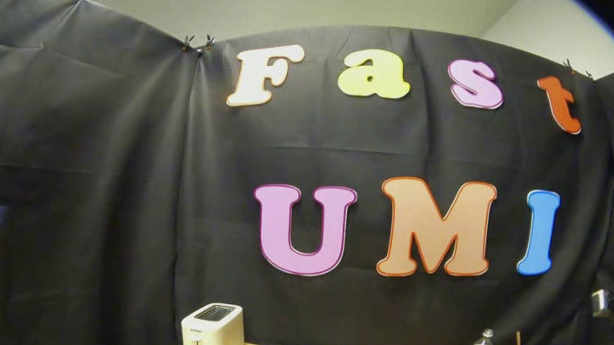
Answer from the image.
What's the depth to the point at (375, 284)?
71.9cm
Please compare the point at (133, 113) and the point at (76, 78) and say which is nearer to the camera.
the point at (76, 78)
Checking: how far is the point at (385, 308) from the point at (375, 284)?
9.4cm
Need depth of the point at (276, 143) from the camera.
88.5cm
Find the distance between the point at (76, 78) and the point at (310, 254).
93.8cm
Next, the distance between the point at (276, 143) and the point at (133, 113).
49.0cm
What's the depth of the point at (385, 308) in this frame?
69.7cm
